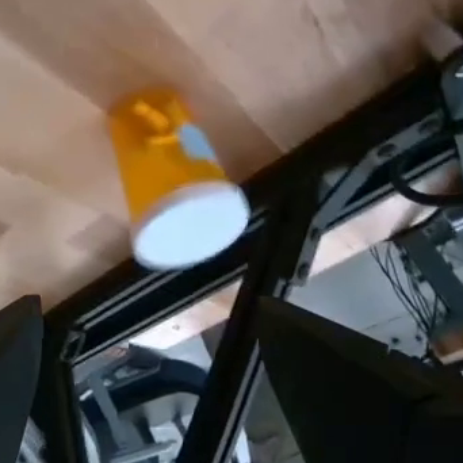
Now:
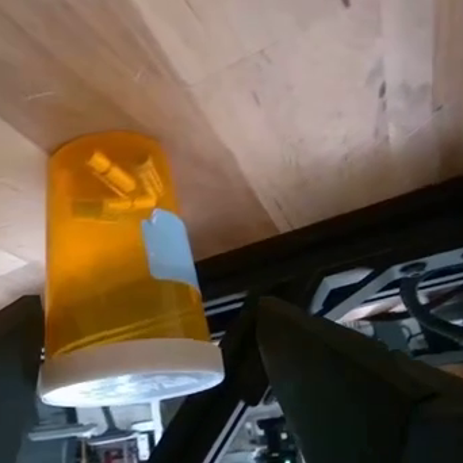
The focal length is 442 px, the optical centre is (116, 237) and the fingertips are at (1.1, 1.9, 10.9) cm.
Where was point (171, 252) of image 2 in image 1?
[198, 146]
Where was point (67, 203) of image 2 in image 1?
[124, 142]
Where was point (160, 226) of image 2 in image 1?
[190, 131]
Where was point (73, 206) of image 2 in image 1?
[129, 143]
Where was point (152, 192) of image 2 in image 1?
[179, 122]
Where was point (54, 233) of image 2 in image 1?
[122, 164]
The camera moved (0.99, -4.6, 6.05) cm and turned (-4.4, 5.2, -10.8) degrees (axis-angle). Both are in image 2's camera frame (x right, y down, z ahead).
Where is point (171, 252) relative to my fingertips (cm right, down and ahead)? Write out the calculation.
In image 1: (198, 146)
Lens distortion: small
Without the rotation = (198, 146) rotated by (4.4, -5.2, 10.8) degrees = (177, 125)
Shift in y = 125 - 252 = -127 px
Pixels from centre = 125 - 237 = -112 px
Depth = (focal length * move down - pixels from centre * move ahead) / shift = (442 * (-4.6) - (-112) * 6.05) / (-127) = (-2033.2 - (-677.6)) / (-127) = -1355.6 / (-127) = 10.7 cm
Right of the camera = (x - centre x) * depth / focal length = (171 - 116) * 10.7 / 442 = 1.3 cm
Down from the camera = (y - centre y) * depth / focal length = (252 - 237) * 10.7 / 442 = 0.4 cm
Offset = (right, down, depth) - fingertips = (1.3, 0.4, 10.7) - (1.1, 1.9, 10.9) = (0.2, -1.5, -0.2) cm
Would closing now pinch that exact spot? maybe
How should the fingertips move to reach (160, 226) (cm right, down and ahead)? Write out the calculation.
In image 1: (190, 131)
Lens distortion: small
Without the rotation = (190, 131) rotated by (4.4, -5.2, 10.8) degrees = (172, 108)
Shift in y = 108 - 226 = -118 px
Pixels from centre = 108 - 237 = -129 px
Depth = (focal length * move down - pixels from centre * move ahead) / shift = (442 * (-4.6) - (-129) * 6.05) / (-118) = (-2033.2 - (-780.45)) / (-118) = -1252.75 / (-118) = 10.6 cm
Right of the camera = (x - centre x) * depth / focal length = (160 - 116) * 10.6 / 442 = 1.1 cm
Down from the camera = (y - centre y) * depth / focal length = (226 - 237) * 10.6 / 442 = -0.3 cm
Offset = (right, down, depth) - fingertips = (1.1, -0.3, 10.6) - (1.1, 1.9, 10.9) = (0.0, -2.2, -0.3) cm
Would closing now pinch that exact spot? no
